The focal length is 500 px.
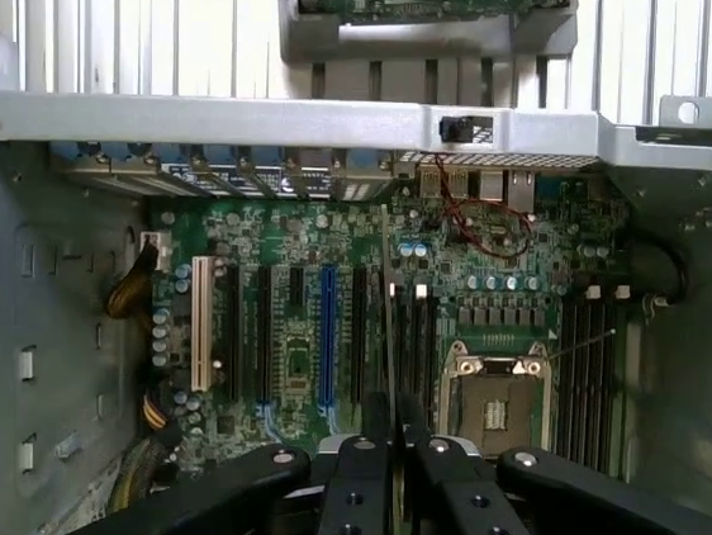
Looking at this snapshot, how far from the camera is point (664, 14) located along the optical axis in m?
0.366

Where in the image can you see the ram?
(387, 328)

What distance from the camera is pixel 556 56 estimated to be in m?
0.358

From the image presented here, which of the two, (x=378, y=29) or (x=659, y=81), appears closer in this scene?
(x=378, y=29)

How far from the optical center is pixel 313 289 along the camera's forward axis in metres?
0.334

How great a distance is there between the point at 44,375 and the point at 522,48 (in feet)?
1.156

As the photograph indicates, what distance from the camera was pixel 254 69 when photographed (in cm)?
34.5

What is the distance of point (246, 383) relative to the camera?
333 millimetres

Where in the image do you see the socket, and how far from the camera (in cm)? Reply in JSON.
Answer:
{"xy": [501, 398], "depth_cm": 34.3}

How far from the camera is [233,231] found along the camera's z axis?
33.0 centimetres

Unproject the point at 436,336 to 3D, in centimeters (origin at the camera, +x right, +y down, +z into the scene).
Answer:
(5.5, 4.7, 34.0)

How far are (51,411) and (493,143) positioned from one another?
0.734 ft

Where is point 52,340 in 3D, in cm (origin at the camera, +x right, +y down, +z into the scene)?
(-13.8, 3.3, 22.4)

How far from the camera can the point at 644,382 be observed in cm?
33.5

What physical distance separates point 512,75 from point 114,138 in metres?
0.286

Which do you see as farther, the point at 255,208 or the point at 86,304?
the point at 255,208

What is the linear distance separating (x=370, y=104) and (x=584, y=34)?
0.265m

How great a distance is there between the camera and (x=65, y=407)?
0.236 metres

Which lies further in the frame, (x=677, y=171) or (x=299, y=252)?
(x=299, y=252)
